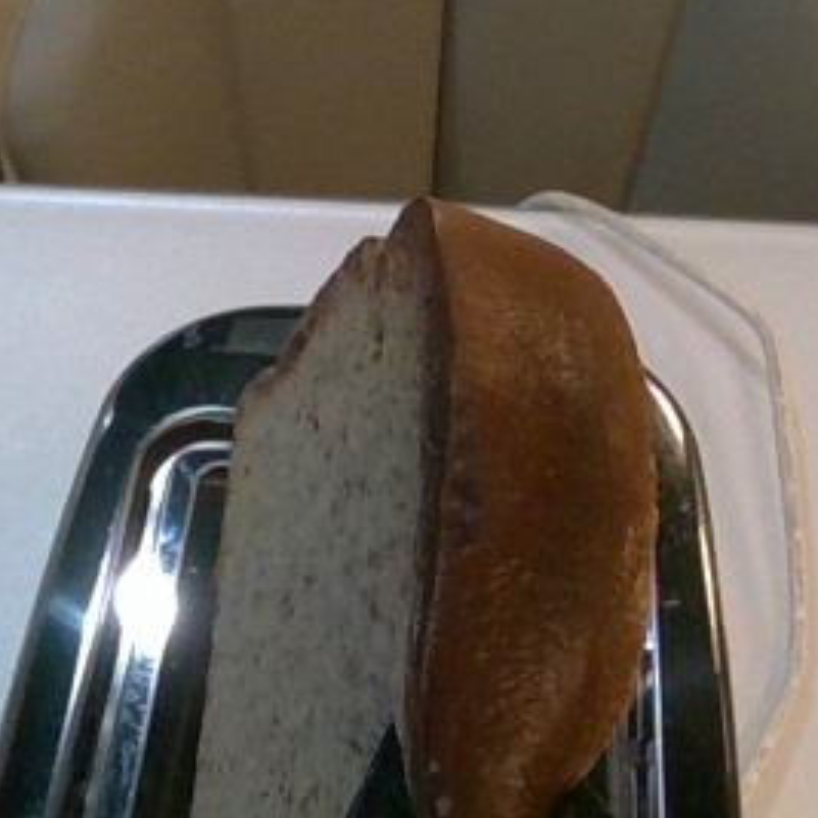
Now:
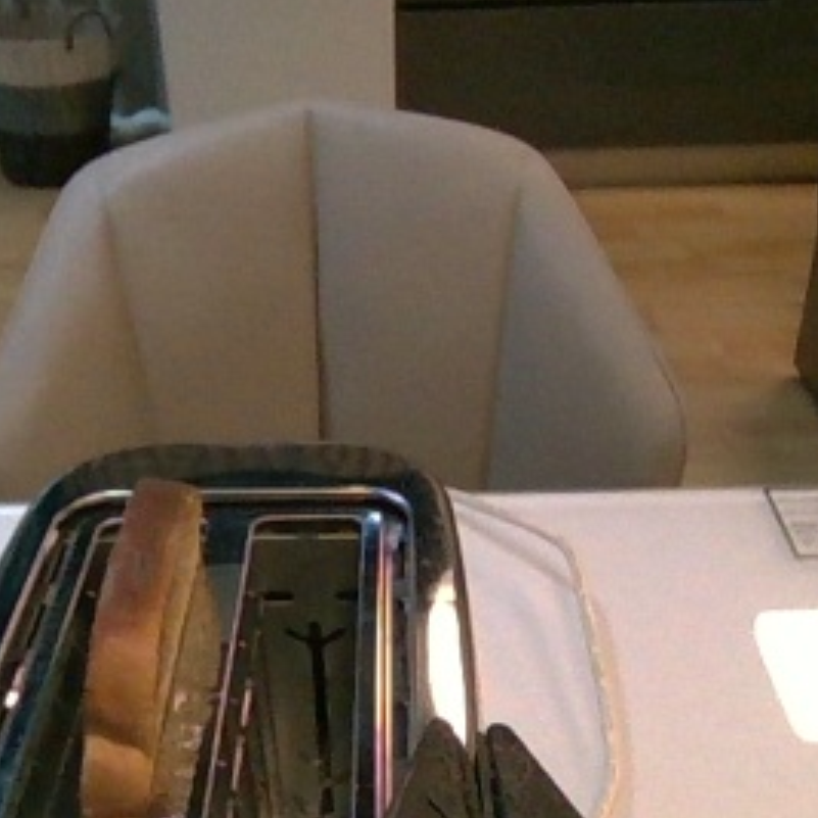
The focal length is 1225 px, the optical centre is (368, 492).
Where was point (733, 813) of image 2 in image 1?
out of view
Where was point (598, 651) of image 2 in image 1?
[790, 478]
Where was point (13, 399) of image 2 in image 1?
[59, 40]
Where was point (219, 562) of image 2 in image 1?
hidden
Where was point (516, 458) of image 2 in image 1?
[686, 137]
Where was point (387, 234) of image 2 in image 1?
out of view
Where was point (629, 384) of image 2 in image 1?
out of view
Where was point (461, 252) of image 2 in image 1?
out of view
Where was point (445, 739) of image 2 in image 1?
on the gripper
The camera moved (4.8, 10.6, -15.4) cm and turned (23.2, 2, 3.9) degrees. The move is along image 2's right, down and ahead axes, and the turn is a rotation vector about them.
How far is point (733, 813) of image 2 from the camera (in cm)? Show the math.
Same point in image 1: out of view, so can't triangulate
Depth by eye: about 55.2 cm
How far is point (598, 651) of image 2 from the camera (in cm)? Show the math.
Same point in image 1: (790, 478)
Lens distortion: small
Without the rotation = (790, 478) rotated by (-23.2, -2, -3.9) degrees = (788, 966)
Shift in y = 966 - 651 = 315 px
Pixels from centre = 966 - 492 = 474 px
Depth = (focal length * move down - pixels from centre * move ahead) / shift = (1225 * 10.6 - 474 * (-15.4)) / 315 = (12985 - (-7299.6)) / 315 = 20284.6 / 315 = 64.4 cm
